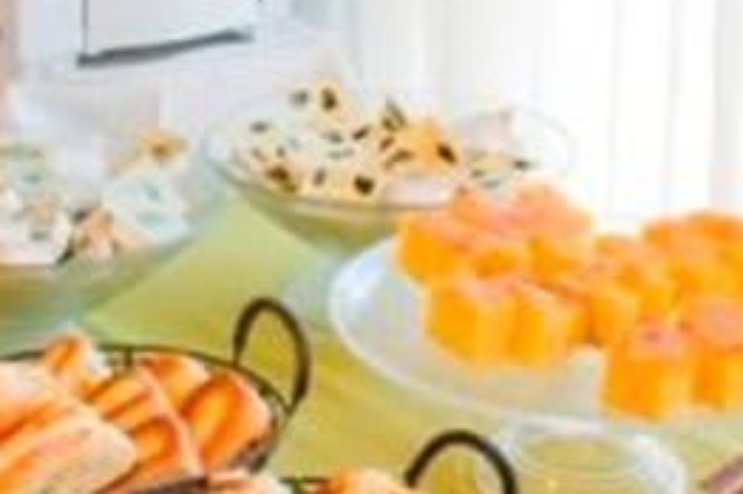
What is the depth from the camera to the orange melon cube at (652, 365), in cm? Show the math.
Edges: (647, 323), (647, 420)
Actual span across the view ≈ 4.5 cm
Span in pixels = 420 − 323 = 97 px
Focal length ≈ 2630 px
Depth = focal length × actual span / span in pixels = 2630 × 4.5 / 97 = 122.0 cm
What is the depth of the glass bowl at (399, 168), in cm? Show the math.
Edges: (289, 298), (561, 130)
Actual span across the view ≈ 18.6 cm
Span in pixels = √((561 − 289)² + (298 − 130)²) = 320 px
Depth = focal length × actual span / span in pixels = 2630 × 18.6 / 320 = 152.9 cm
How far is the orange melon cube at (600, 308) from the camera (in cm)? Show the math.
Edges: (570, 342), (643, 311)
Actual span across the view ≈ 3.7 cm
Span in pixels = √((643 − 570)² + (342 − 311)²) = 79 px
Depth = focal length × actual span / span in pixels = 2630 × 3.7 / 79 = 123.2 cm
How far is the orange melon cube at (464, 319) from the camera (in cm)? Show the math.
Edges: (423, 319), (514, 319)
Actual span across the view ≈ 4.3 cm
Span in pixels = 514 − 423 = 91 px
Depth = focal length × actual span / span in pixels = 2630 × 4.3 / 91 = 124.3 cm
